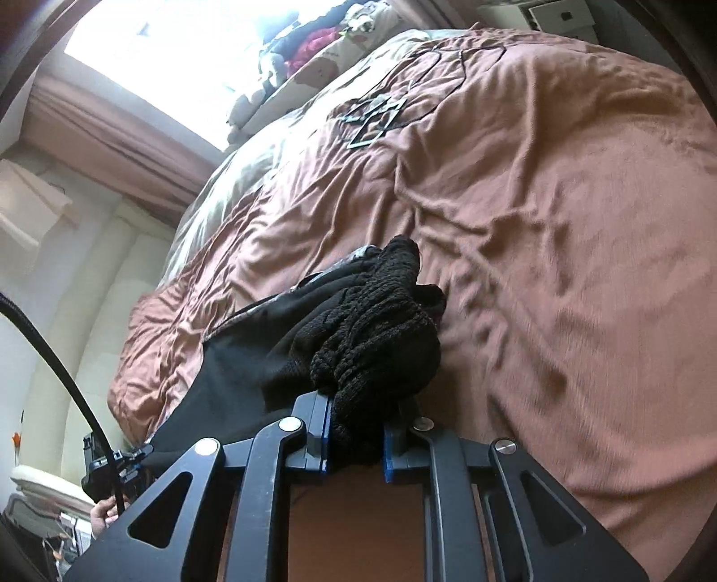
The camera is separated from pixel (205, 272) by 75.6 cm.
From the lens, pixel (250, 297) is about 40.6 cm away.
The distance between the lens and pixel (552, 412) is 11.5 cm.
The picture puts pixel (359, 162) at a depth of 34.7 cm.
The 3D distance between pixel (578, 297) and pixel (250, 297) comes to 40.4 cm.
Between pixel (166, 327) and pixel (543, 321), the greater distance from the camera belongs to pixel (166, 327).
